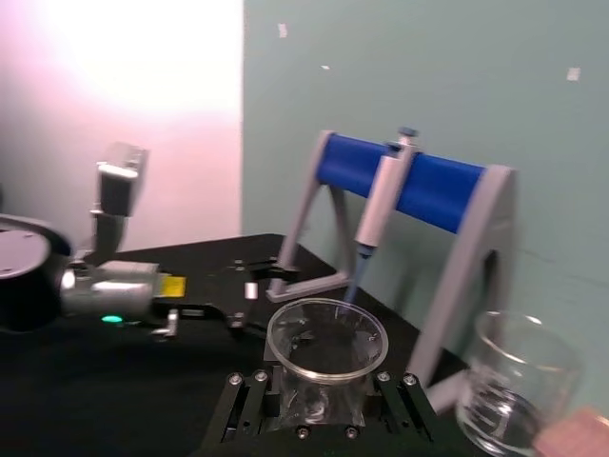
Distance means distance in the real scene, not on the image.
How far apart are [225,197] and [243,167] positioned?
0.343ft

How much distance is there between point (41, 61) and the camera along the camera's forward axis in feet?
2.625

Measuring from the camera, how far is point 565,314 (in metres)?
0.388

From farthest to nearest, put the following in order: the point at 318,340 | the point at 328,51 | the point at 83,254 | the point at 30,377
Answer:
the point at 328,51, the point at 30,377, the point at 83,254, the point at 318,340

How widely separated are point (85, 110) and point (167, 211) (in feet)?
1.043

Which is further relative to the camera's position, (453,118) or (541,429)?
(453,118)

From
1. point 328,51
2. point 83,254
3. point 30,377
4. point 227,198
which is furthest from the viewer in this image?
point 227,198

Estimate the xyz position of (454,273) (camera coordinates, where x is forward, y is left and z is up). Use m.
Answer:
(0.357, -0.145, -0.043)

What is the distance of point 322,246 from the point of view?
30.67 inches

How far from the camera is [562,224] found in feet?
1.250

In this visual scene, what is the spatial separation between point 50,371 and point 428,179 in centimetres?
47.5

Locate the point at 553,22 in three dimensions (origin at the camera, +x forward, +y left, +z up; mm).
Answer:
(368, -249, 204)

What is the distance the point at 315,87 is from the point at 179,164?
1.537ft

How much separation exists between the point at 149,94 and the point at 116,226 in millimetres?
753

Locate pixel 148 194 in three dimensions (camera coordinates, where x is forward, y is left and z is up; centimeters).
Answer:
(100.5, 41.2, 9.2)

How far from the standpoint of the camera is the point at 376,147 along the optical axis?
0.471m

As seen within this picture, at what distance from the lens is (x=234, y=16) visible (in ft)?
3.136

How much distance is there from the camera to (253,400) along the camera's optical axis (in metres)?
0.136

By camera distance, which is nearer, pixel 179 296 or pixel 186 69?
pixel 179 296

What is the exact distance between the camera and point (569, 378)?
0.327 metres

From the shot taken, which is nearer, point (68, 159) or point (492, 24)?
point (492, 24)

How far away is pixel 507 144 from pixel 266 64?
0.642 metres

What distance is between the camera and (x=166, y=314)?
0.362 metres
